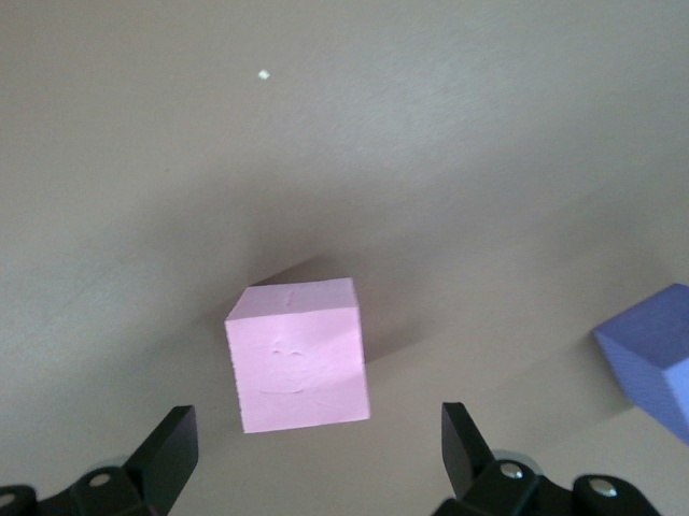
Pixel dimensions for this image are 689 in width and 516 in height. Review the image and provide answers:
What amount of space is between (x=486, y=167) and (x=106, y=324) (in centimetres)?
24.7

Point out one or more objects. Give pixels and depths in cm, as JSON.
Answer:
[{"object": "loose pink foam cube", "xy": [299, 354], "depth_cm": 20.1}]

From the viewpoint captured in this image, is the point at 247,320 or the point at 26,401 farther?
the point at 26,401

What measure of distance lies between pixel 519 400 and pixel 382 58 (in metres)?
0.229

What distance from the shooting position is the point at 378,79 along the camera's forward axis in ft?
0.757

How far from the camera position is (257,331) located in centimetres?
19.9

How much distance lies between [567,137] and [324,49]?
14.8cm

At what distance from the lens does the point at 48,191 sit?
9.29 inches

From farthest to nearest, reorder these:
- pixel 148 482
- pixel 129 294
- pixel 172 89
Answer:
pixel 129 294 > pixel 172 89 > pixel 148 482

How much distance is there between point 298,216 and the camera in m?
0.244

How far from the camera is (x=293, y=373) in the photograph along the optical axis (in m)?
0.203

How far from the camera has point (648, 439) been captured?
283mm

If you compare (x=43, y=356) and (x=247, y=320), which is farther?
(x=43, y=356)

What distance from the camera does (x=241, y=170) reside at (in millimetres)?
238

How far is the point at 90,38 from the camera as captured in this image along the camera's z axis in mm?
221

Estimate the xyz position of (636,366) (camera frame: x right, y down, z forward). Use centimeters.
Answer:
(16.3, 6.0, 23.3)

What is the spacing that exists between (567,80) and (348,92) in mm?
125

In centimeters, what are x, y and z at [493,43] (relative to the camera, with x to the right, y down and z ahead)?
(8.1, -12.0, 22.9)
